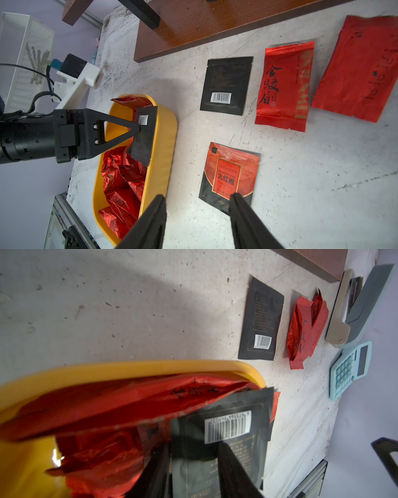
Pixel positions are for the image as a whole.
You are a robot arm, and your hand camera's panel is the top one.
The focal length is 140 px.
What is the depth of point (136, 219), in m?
0.237
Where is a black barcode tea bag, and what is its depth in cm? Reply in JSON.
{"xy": [144, 133], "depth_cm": 23.4}
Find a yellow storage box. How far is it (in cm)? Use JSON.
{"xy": [164, 150], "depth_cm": 24.0}
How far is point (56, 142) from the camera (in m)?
0.174
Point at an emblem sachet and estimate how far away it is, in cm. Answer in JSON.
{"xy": [230, 174], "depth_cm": 20.5}
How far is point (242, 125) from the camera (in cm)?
21.2
